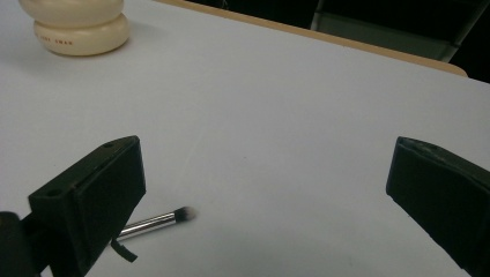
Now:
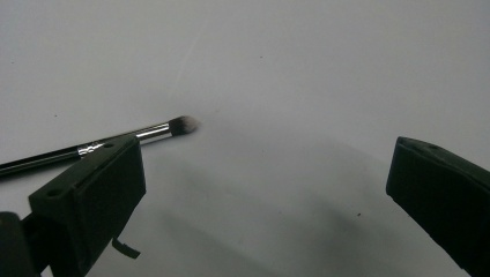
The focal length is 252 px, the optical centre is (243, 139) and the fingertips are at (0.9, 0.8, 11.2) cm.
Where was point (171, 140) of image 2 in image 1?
[175, 226]
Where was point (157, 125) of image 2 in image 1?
[165, 214]
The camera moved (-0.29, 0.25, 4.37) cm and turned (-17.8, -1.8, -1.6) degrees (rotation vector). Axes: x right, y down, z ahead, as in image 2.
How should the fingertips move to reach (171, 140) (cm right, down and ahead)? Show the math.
In image 1: (175, 226)
Lens distortion: small
With the camera's turn undone = (175, 226) rotated by (17.8, 1.8, 1.6) degrees = (186, 142)
Shift in x = 186 - 171 = 15 px
Pixels from centre = 186 - 243 = -57 px
Depth = (focal length * move right - pixels from centre * move ahead) / shift = (252 * (-0.29) - (-57) * 4.37) / 15 = (-73.08 - (-249.09)) / 15 = 176.01 / 15 = 11.7 cm
Right of the camera = (x - centre x) * depth / focal length = (171 - 243) * 11.7 / 252 = -3.3 cm
Down from the camera = (y - centre y) * depth / focal length = (140 - 139) * 11.7 / 252 = 0.0 cm
From the fingertips = (right, down, depth) - fingertips = (-3.3, 0.0, 11.7) - (0.9, 0.8, 11.2) = (-4.2, -0.8, 0.5) cm
If I closed now, would that point be between the fingertips? maybe
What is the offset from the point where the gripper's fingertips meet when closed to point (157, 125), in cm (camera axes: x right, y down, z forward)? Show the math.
In image 1: (165, 214)
Lens distortion: small
With the camera's turn undone = (165, 214) rotated by (17.8, 1.8, 1.6) degrees = (176, 131)
Shift in x = 176 - 157 = 19 px
Pixels from centre = 176 - 243 = -67 px
Depth = (focal length * move right - pixels from centre * move ahead) / shift = (252 * (-0.29) - (-67) * 4.37) / 19 = (-73.08 - (-292.79)) / 19 = 219.71 / 19 = 11.6 cm
Right of the camera = (x - centre x) * depth / focal length = (157 - 243) * 11.6 / 252 = -4.0 cm
Down from the camera = (y - centre y) * depth / focal length = (125 - 139) * 11.6 / 252 = -0.6 cm
From the fingertips = (right, down, depth) - fingertips = (-4.0, -0.6, 11.6) - (0.9, 0.8, 11.2) = (-4.9, -1.4, 0.4) cm
If I closed now, would that point be between the fingertips? maybe
